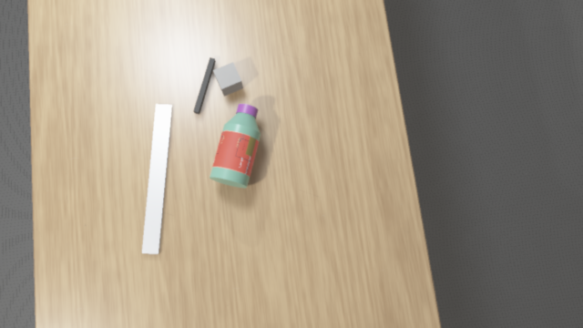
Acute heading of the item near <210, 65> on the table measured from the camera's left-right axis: 76°
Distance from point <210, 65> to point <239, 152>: 15.9 centimetres
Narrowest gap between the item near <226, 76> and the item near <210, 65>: 0.8 centimetres
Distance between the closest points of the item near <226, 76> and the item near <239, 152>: 3.1 centimetres
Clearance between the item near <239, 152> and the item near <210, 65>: 4.9 centimetres
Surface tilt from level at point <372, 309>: 0°
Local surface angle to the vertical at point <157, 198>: 90°
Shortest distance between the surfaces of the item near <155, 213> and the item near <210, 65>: 3.4 centimetres
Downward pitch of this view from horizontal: 78°
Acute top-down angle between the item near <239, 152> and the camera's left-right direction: 77°
